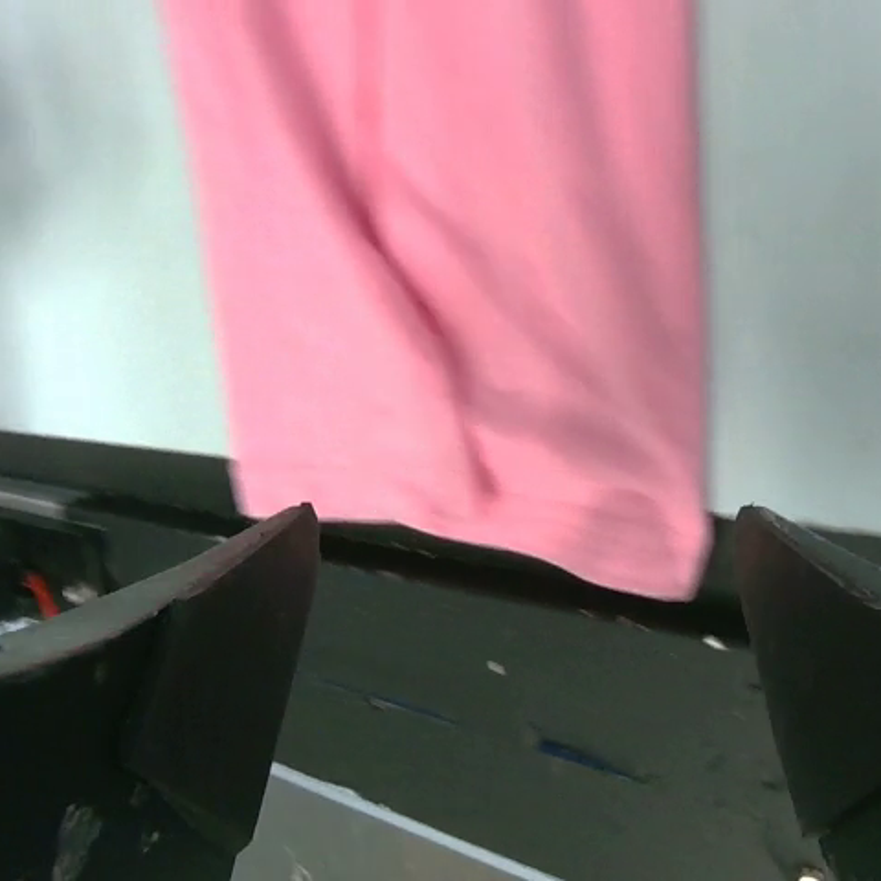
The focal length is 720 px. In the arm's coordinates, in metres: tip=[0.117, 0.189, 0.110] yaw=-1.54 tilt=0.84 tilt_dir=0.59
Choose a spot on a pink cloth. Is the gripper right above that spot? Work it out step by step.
Pink cloth: pixel (446, 188)
Where the gripper would land: (660, 455)
Offset right in the picture ≈ -0.075 m
Offset up in the picture ≈ 0.081 m
Picture right, in the arm's axes = (cos(yaw), sin(yaw)) = (cos(-1.54), sin(-1.54)) = (0.031, -1.000)
Picture up, in the arm's axes = (-sin(yaw), cos(yaw)) = (1.000, 0.031)
Move = offset right * picture right + offset up * picture up = -0.075 * (0.031, -1.000) + 0.081 * (1.000, 0.031) = (0.079, 0.078) m
Goal = tip + move = (0.117, 0.189) + (0.079, 0.078) = (0.196, 0.267) m
Distance to move = sqrt(0.079^2 + 0.078^2) = 0.111 m
Lined up (within 0.02 m)? 0.111 >= 0.02, so no
